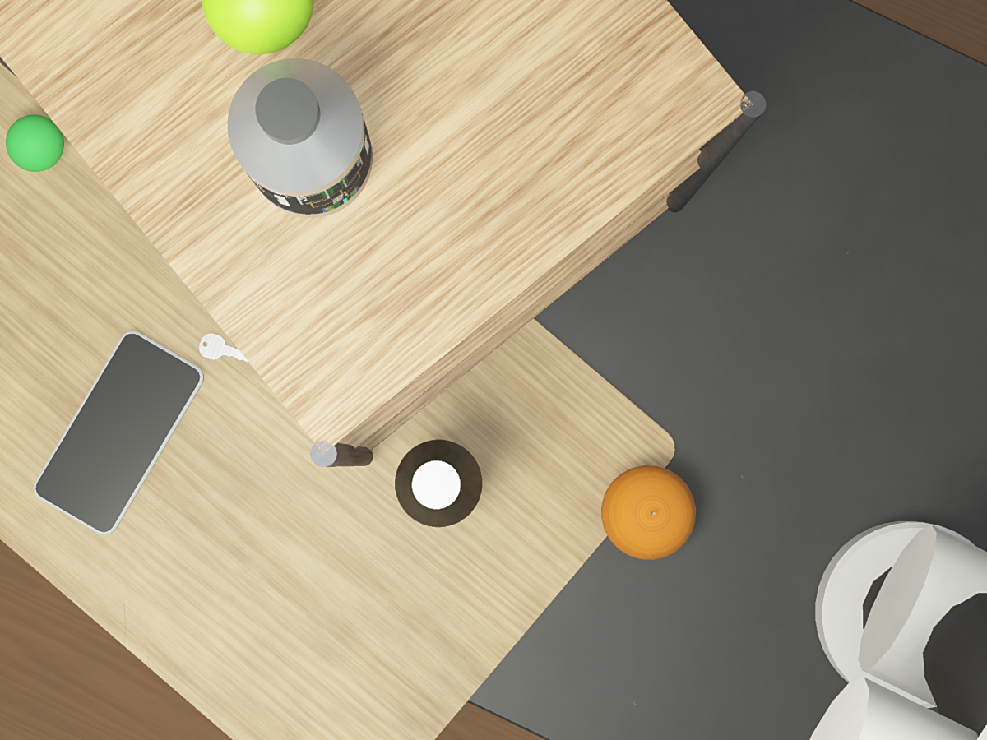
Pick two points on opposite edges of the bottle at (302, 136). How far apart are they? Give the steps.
Real size ≈ 6.5 cm
Edge pixels: (247, 174), (357, 101)
Size in the image = √((357 - 247)² + (174 - 101)²) = 132 px
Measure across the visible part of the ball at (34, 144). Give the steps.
Real size ≈ 4.2 cm
Edge pixels: (34, 114), (34, 171)
Size in the image = 171 - 114 = 57 px
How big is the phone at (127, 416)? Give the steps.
Real size ≈ 14.4 cm
Edge pixels: (69, 515), (168, 349)
Size in the image = √((168 - 69)² + (515 - 349)²) = 193 px
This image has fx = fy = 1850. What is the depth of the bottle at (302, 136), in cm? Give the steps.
Depth = focal length × real size / size in the image = 1850 × 6.5 / 132 = 91.1 cm
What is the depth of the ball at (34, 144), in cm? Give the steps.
Depth = focal length × real size / size in the image = 1850 × 4.2 / 57 = 136.3 cm
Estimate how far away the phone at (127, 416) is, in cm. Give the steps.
Depth = focal length × real size / size in the image = 1850 × 14.4 / 193 = 138.0 cm
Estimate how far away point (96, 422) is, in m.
1.393
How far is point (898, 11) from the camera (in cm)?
214.0
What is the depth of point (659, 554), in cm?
135.5
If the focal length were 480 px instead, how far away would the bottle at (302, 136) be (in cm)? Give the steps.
Depth = focal length × real size / size in the image = 480 × 6.5 / 132 = 23.6 cm
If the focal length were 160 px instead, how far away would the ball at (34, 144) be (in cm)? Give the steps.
Depth = focal length × real size / size in the image = 160 × 4.2 / 57 = 11.8 cm
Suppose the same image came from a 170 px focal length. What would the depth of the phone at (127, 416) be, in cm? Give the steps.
Depth = focal length × real size / size in the image = 170 × 14.4 / 193 = 12.7 cm
